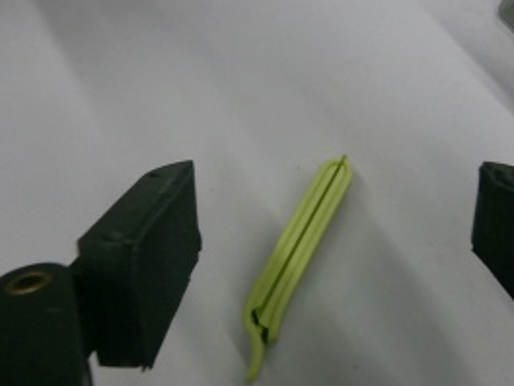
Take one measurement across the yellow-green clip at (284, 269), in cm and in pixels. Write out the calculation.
Actual size ≈ 5.7 cm
Opposite edges: (251, 342), (337, 158)
Size in the image = sqrt((337 - 251)^2 + (342 - 158)^2) = 203 px
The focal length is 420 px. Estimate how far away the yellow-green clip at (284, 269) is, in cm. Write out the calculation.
Distance from the camera = focal length * actual size / size in the image = 420 * 5.7 / 203 = 11.8 cm
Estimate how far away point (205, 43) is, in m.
0.158
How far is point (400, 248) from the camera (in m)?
0.131
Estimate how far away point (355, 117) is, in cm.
14.7
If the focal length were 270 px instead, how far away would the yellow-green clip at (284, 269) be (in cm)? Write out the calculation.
Distance from the camera = focal length * actual size / size in the image = 270 * 5.7 / 203 = 7.6 cm
